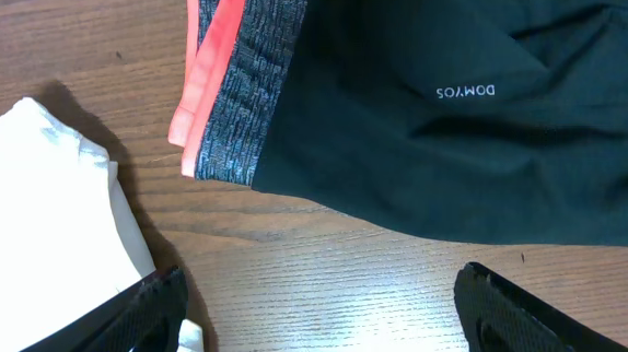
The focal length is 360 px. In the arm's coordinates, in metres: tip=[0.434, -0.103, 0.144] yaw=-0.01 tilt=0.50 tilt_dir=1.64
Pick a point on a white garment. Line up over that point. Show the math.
White garment: at (60, 255)
Spot straight below the gripper: (329, 214)
Offset right in the picture ≈ -0.164 m
Offset up in the picture ≈ -0.024 m
Picture right, in the arm's axes = (cos(yaw), sin(yaw)) = (cos(-0.01), sin(-0.01)) = (1.000, -0.010)
Picture up, in the arm's axes = (-sin(yaw), cos(yaw)) = (0.010, 1.000)
Move = offset right × picture right + offset up × picture up = -0.164 × (1.000, -0.010) + (-0.024) × (0.010, 1.000) = (-0.164, -0.022) m
Goal = tip + move = (0.434, -0.103) + (-0.164, -0.022) = (0.270, -0.125) m
Length of the move = √((-0.164)² + (-0.022)²) = 0.165 m
Lined up before moving (within 0.02 m)? 0.165 ≥ 0.02, so no
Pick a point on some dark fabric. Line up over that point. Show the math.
Dark fabric: at (233, 121)
Spot straight below the gripper: (329, 214)
Offset right in the picture ≈ -0.060 m
Offset up in the picture ≈ 0.060 m
Picture right, in the arm's axes = (cos(yaw), sin(yaw)) = (cos(-0.01), sin(-0.01)) = (1.000, -0.010)
Picture up, in the arm's axes = (-sin(yaw), cos(yaw)) = (0.010, 1.000)
Move = offset right × picture right + offset up × picture up = -0.060 × (1.000, -0.010) + 0.060 × (0.010, 1.000) = (-0.059, 0.061) m
Goal = tip + move = (0.434, -0.103) + (-0.059, 0.061) = (0.375, -0.042) m
Length of the move = √((-0.059)² + 0.061²) = 0.085 m
Lined up before moving (within 0.02 m)? 0.085 ≥ 0.02, so no
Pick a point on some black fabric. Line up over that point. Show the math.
Black fabric: at (471, 121)
Spot straight below the gripper: (329, 214)
Offset right in the picture ≈ 0.095 m
Offset up in the picture ≈ 0.064 m
Picture right, in the arm's axes = (cos(yaw), sin(yaw)) = (cos(-0.01), sin(-0.01)) = (1.000, -0.010)
Picture up, in the arm's axes = (-sin(yaw), cos(yaw)) = (0.010, 1.000)
Move = offset right × picture right + offset up × picture up = 0.095 × (1.000, -0.010) + 0.064 × (0.010, 1.000) = (0.096, 0.063) m
Goal = tip + move = (0.434, -0.103) + (0.096, 0.063) = (0.530, -0.040) m
Length of the move = √(0.096² + 0.063²) = 0.115 m
Lined up before moving (within 0.02 m)? 0.115 ≥ 0.02, so no
